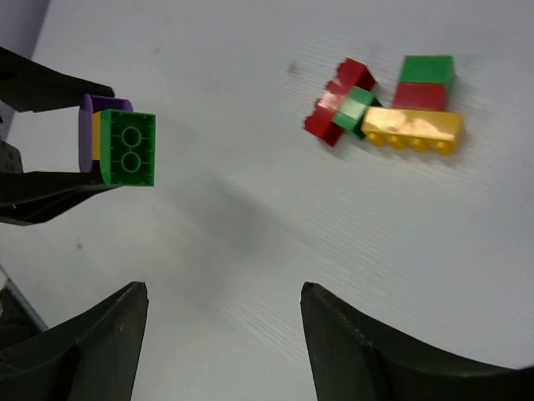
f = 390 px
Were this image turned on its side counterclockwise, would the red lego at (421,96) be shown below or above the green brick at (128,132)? above
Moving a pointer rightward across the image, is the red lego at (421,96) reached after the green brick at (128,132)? yes
